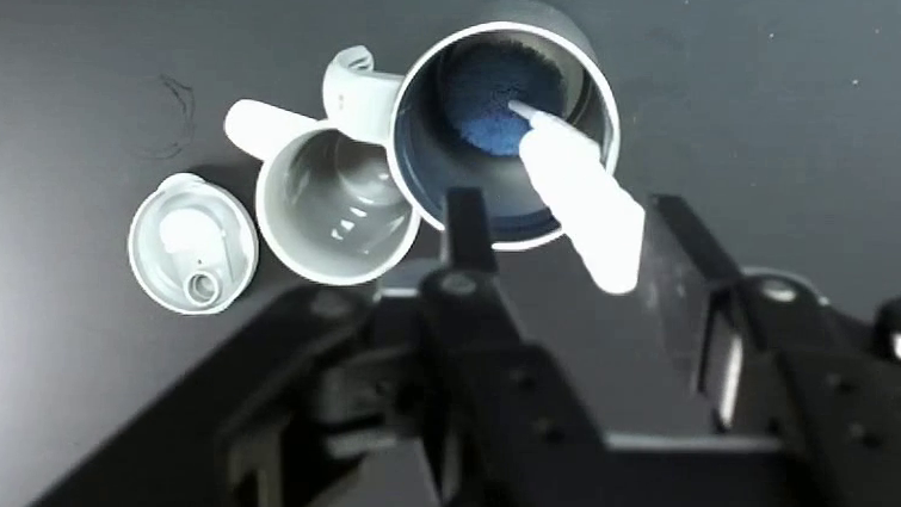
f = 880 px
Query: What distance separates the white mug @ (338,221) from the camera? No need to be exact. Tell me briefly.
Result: Along the camera's viewing axis, the white mug @ (338,221) is 53 centimeters out.
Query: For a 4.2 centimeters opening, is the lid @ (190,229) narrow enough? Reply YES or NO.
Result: NO
